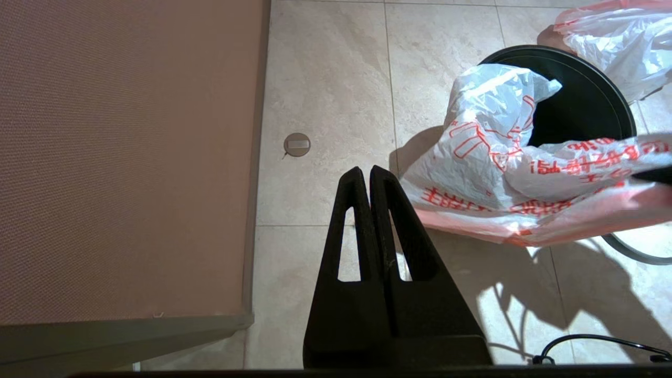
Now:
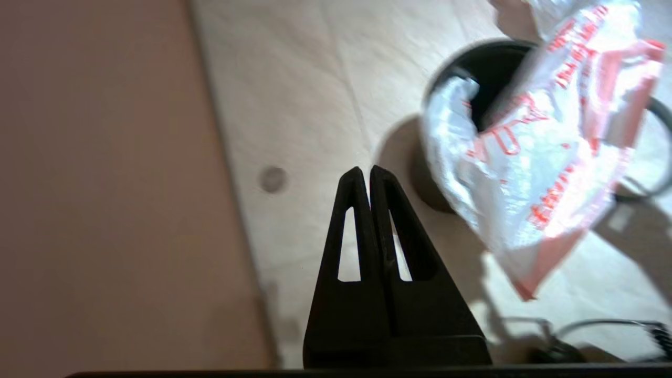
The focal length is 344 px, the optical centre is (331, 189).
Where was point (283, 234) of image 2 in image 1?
[291, 196]
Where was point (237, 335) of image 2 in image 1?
[224, 252]
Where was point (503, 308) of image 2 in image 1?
[491, 329]
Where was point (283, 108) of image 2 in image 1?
[324, 86]
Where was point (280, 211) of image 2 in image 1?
[294, 174]
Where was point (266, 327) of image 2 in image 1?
[249, 274]
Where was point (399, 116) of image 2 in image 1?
[431, 122]
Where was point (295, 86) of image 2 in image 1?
[341, 71]
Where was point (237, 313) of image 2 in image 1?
[230, 235]
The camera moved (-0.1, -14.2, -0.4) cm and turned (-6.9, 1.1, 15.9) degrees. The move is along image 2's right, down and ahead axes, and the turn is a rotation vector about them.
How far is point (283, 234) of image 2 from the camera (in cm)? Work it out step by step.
In image 1: (291, 196)
Lens distortion: small
With the camera's turn undone = (291, 196) rotated by (6.9, -1.1, -15.9) degrees = (282, 167)
Parallax in y = 167 - 234 = -67 px
Pixels from centre = 167 - 189 = -22 px
Depth = (focal length · move down - pixels from centre · move ahead) / parallax = (344 · (-14.2) - (-22) · (-0.4)) / (-67) = (-4884.8 - 8.8) / (-67) = -4893.6 / (-67) = 73.0 cm
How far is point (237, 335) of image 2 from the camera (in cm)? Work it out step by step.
In image 1: (224, 252)
Lens distortion: small
With the camera's turn undone = (224, 252) rotated by (6.9, -1.1, -15.9) degrees = (234, 238)
Parallax in y = 238 - 335 = -97 px
Pixels from centre = 238 - 189 = 49 px
Depth = (focal length · move down - pixels from centre · move ahead) / parallax = (344 · (-14.2) - 49 · (-0.4)) / (-97) = (-4884.8 - (-19.6)) / (-97) = -4865.2 / (-97) = 50.2 cm
